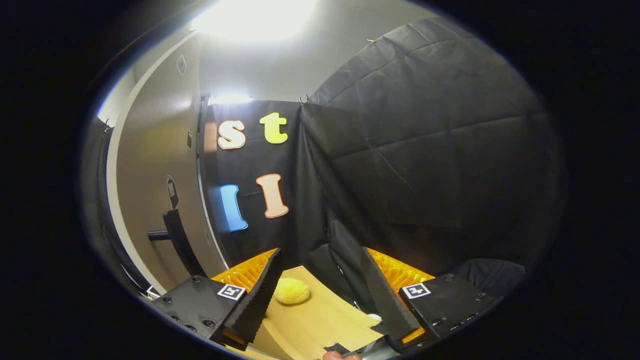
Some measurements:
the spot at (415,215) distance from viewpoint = 538mm
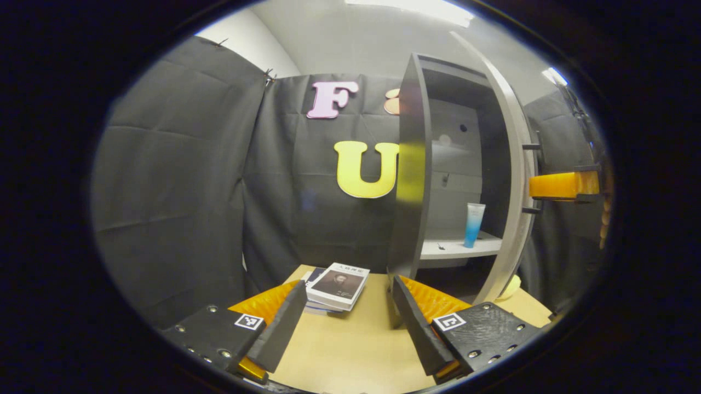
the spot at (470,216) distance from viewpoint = 420mm
